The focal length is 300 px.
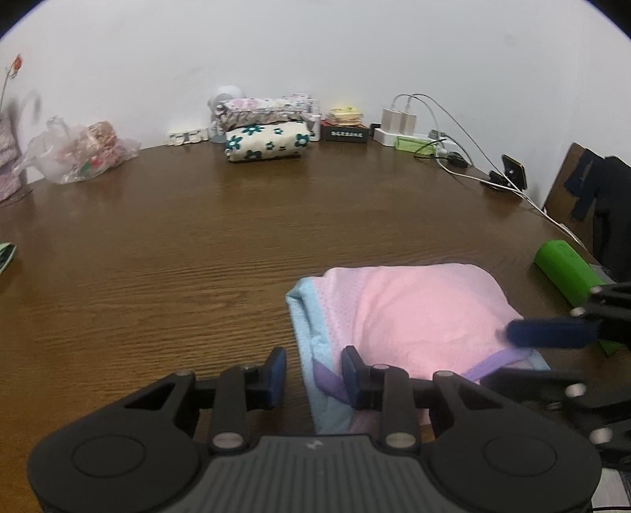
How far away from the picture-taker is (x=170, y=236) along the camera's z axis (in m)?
0.274

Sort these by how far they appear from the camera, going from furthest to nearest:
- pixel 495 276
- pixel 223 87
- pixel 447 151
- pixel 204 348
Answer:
pixel 447 151, pixel 223 87, pixel 495 276, pixel 204 348

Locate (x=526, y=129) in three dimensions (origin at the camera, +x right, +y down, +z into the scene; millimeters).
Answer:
(778, -572, 759)

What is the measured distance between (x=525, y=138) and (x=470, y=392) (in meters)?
1.169

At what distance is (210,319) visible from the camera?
0.641ft

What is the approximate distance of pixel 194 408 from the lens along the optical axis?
0.088m

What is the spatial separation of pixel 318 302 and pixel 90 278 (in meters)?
0.217

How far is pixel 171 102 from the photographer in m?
0.532

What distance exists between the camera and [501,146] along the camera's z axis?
31.39 inches

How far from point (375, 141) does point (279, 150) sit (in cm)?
31.1

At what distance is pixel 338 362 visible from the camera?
6.17 inches

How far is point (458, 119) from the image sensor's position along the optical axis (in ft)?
2.345

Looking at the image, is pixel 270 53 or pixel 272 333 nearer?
pixel 272 333

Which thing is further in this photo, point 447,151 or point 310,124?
point 447,151

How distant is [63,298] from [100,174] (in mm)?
398

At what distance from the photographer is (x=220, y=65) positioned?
1.672ft

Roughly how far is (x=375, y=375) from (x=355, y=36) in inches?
30.23

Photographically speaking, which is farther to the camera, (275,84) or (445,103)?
(445,103)

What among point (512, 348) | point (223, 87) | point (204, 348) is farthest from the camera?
point (223, 87)

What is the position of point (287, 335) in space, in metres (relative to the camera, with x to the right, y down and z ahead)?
(-0.018, 0.033, 0.190)

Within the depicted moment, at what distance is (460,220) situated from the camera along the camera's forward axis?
34.7 centimetres

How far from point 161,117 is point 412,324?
2.337 ft

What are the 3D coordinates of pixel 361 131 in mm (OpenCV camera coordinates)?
(106, -349, 601)
